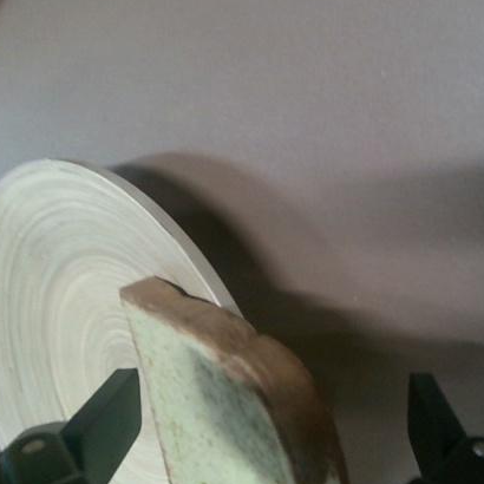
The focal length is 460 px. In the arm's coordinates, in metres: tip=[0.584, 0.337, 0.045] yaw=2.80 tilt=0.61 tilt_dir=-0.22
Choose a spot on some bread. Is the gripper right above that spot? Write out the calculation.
Bread: pixel (236, 406)
Spot straight below the gripper: (278, 384)
Gap right in the picture ≈ -0.006 m
Gap up in the picture ≈ -0.002 m
Picture right, in the arm's axes = (cos(yaw), sin(yaw)) = (cos(2.80), sin(2.80)) = (-0.942, 0.335)
Picture up, in the arm's axes = (-sin(yaw), cos(yaw)) = (-0.335, -0.942)
Move = gap right × picture right + gap up × picture up = -0.006 × (-0.942, 0.335) + (-0.002) × (-0.335, -0.942) = (0.006, 0.000) m
New position = tip + move = (0.584, 0.337) + (0.006, 0.000) = (0.590, 0.337) m
Length of the move = √(0.006² + 0.000²) = 0.006 m
Lined up (within 0.02 m)? 0.006 < 0.02, so yes
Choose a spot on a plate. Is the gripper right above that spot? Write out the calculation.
Plate: pixel (45, 275)
Spot straight below the gripper: (278, 384)
Gap right in the picture ≈ -0.224 m
Gap up in the picture ≈ -0.005 m, after correcting for the viewing angle (in raw pixels, the point is above the landing spot)
Picture right, in the arm's axes = (cos(yaw), sin(yaw)) = (cos(2.80), sin(2.80)) = (-0.942, 0.335)
Picture up, in the arm's axes = (-sin(yaw), cos(yaw)) = (-0.335, -0.942)
Move = gap right × picture right + gap up × picture up = -0.224 × (-0.942, 0.335) + (-0.005) × (-0.335, -0.942) = (0.213, -0.070) m
New position = tip + move = (0.584, 0.337) + (0.213, -0.070) = (0.797, 0.267) m
Length of the move = √(0.213² + (-0.070)²) = 0.224 m
Lined up (within 0.02 m)? 0.224 ≥ 0.02, so no
